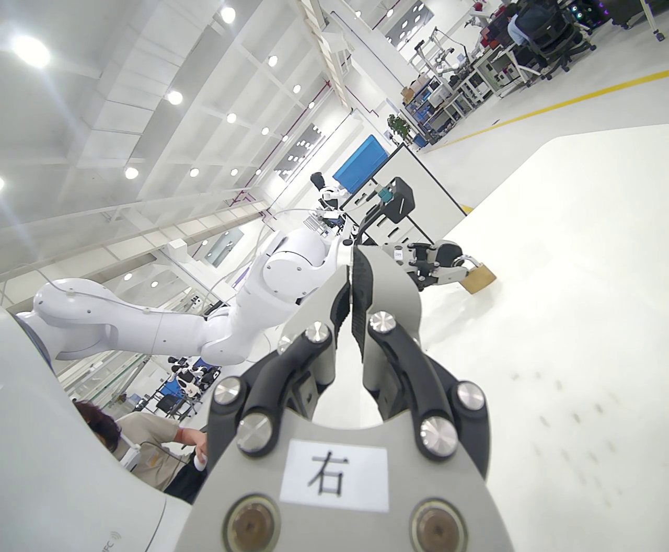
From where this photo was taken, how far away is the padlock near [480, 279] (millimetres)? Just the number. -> 380
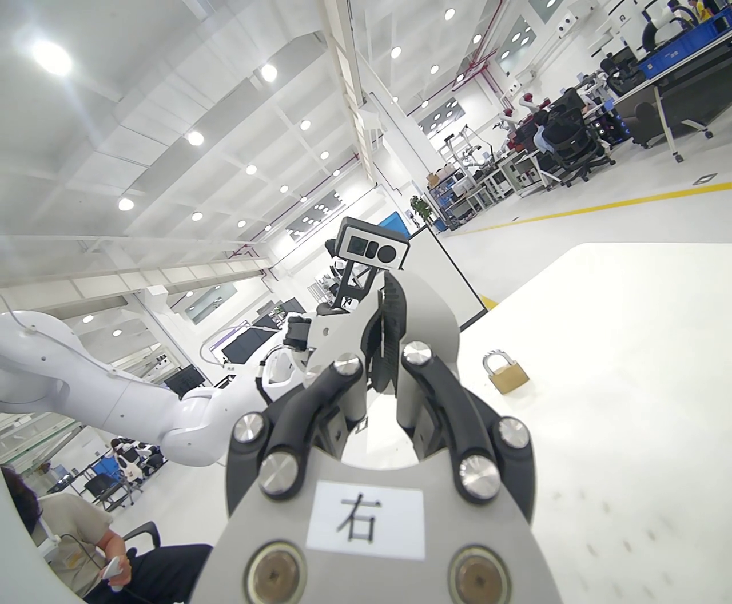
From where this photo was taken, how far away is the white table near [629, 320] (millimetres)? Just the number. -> 328
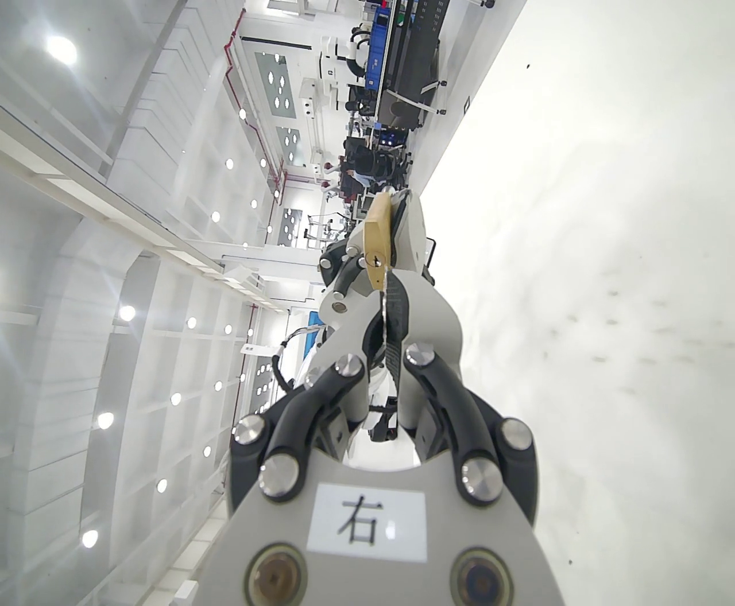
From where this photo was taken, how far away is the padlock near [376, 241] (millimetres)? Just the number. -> 148
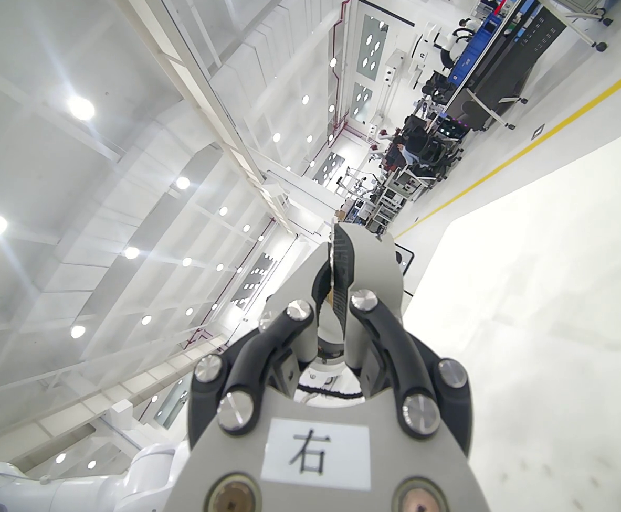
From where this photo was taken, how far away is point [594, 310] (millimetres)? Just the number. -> 182
